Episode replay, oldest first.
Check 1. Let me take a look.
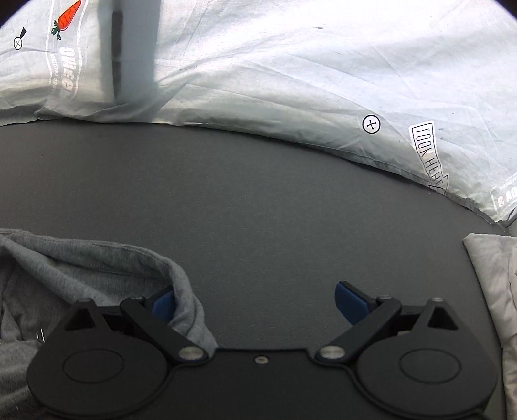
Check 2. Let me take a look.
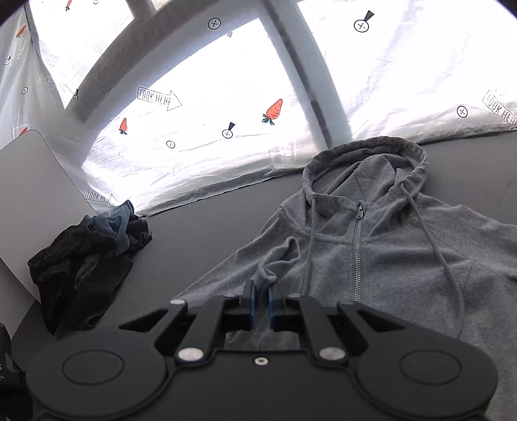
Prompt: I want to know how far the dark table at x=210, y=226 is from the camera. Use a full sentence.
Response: Measured from the camera, the dark table at x=210, y=226 is 52.6 cm away.

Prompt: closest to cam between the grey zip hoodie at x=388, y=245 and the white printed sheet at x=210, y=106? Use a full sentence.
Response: Between the grey zip hoodie at x=388, y=245 and the white printed sheet at x=210, y=106, the one closer to the camera is the grey zip hoodie.

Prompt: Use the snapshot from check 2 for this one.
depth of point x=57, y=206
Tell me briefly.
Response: Measured from the camera, point x=57, y=206 is 59.3 cm away.

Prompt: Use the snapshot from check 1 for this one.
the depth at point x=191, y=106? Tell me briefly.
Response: Along the camera's viewing axis, point x=191, y=106 is 25.1 cm out.

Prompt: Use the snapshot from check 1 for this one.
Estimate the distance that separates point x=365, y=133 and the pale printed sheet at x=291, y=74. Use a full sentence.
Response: Going straight from point x=365, y=133 to the pale printed sheet at x=291, y=74 covers 13.0 cm.

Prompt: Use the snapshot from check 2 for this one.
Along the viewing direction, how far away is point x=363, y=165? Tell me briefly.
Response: The z-distance from the camera to point x=363, y=165 is 39.3 cm.

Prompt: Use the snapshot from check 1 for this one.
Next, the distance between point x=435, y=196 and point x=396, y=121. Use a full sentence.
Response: The segment joining point x=435, y=196 and point x=396, y=121 has a length of 14.0 cm.

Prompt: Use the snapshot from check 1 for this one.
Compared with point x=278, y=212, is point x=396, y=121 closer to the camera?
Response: no

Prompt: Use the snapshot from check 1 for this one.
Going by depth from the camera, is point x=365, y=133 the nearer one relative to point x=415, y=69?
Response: no

